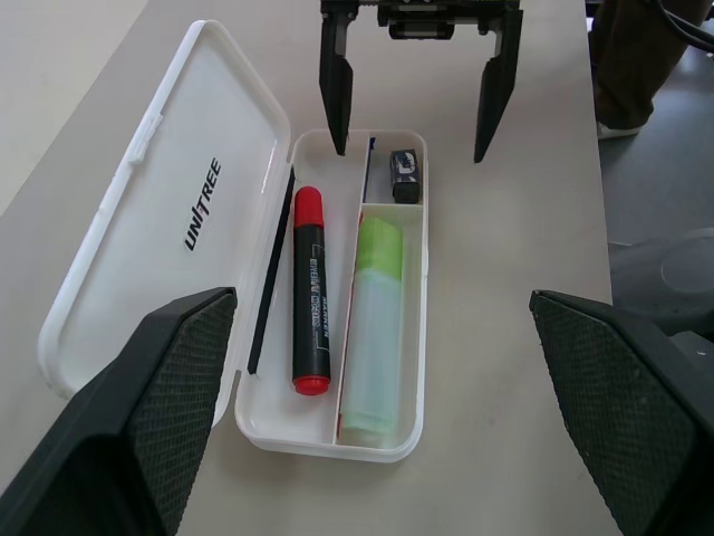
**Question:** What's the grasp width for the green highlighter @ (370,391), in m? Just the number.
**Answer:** 0.026

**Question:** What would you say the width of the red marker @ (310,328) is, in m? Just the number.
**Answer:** 0.016

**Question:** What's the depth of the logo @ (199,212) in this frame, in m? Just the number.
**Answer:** 0.205

